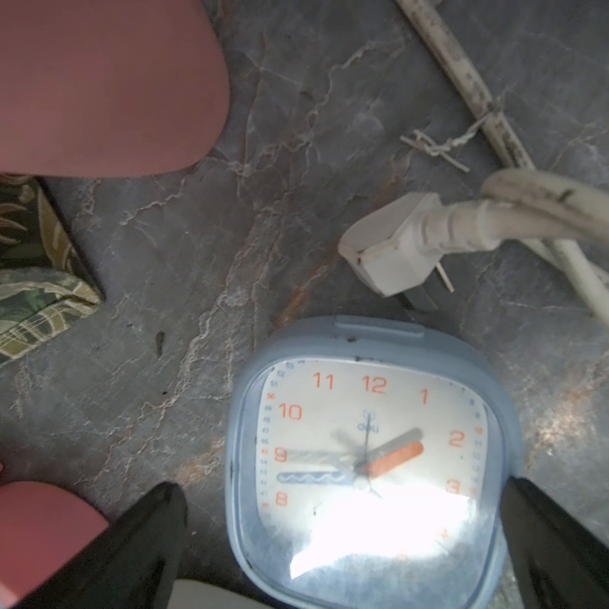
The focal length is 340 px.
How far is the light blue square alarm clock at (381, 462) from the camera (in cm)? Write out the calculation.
True size ≈ 8.9 cm
Opposite edges: (226, 460), (519, 465)
Size in pixels = √((519 − 226)² + (465 − 460)²) = 293 px
Depth = focal length × true size / size in pixels = 340 × 8.9 / 293 = 10.3 cm
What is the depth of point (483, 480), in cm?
10.3
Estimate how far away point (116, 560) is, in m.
0.069
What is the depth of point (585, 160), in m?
0.114
